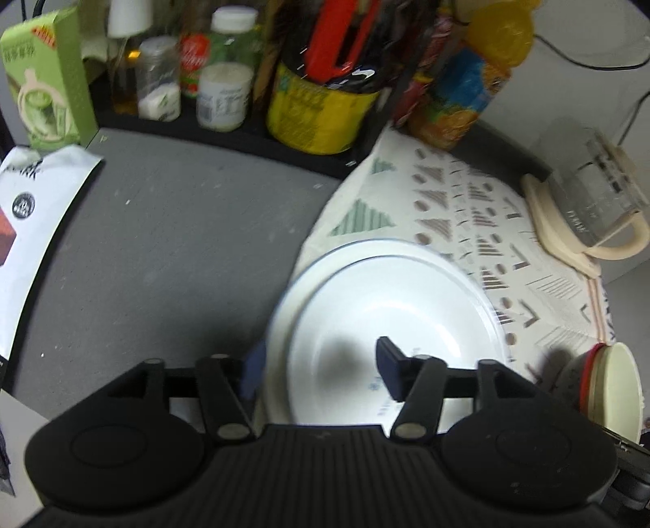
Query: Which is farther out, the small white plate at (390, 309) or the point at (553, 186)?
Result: point at (553, 186)
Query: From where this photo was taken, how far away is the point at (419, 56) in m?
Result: 0.175
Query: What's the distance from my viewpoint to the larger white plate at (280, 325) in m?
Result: 0.177
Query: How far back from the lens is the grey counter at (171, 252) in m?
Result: 0.223
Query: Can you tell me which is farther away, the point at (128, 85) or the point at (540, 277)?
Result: point at (540, 277)
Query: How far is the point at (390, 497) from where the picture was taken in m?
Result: 0.040
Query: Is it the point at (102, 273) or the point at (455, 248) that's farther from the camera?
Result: point at (455, 248)
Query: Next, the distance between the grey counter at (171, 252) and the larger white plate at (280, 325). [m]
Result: 0.119
